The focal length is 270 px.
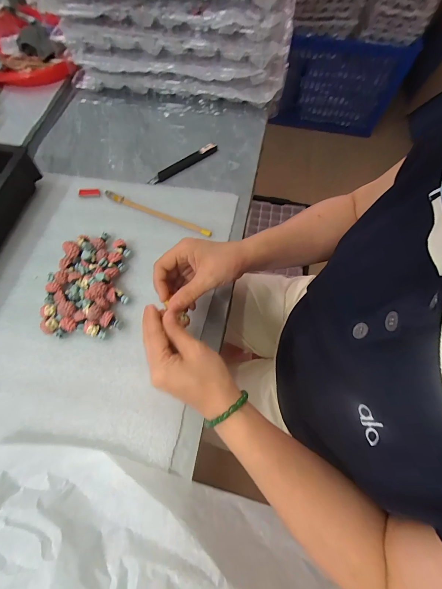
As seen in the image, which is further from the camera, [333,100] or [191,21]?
[333,100]

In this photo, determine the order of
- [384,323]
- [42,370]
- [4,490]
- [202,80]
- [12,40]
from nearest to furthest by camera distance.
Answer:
[384,323] < [4,490] < [42,370] < [202,80] < [12,40]

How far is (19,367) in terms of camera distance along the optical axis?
31.8 cm

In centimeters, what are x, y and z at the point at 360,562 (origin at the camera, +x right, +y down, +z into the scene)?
(10.9, 21.1, 21.3)

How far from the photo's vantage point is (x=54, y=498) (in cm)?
25.2

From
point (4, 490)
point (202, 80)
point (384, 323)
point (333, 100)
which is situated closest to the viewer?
point (384, 323)

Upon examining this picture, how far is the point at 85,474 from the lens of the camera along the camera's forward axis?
26.5 cm

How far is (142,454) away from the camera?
0.926 ft

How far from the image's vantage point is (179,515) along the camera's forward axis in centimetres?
25.1

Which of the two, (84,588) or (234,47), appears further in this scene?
(234,47)

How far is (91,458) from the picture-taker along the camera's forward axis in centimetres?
26.7

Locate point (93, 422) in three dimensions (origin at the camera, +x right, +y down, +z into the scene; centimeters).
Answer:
(-14.7, 14.6, 29.3)

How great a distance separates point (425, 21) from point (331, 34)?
430 mm

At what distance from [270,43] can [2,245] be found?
0.537 meters

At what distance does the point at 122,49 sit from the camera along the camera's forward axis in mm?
469

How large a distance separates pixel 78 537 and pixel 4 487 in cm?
9.3

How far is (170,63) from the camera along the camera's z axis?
1.535 feet

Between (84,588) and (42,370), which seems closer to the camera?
(84,588)

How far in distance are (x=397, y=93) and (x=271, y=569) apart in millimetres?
2219

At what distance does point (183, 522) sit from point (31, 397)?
0.219 meters

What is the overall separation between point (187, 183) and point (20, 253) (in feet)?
0.939

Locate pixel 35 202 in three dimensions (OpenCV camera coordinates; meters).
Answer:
(-0.310, -0.152, 0.426)

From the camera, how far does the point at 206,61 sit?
46.1 cm
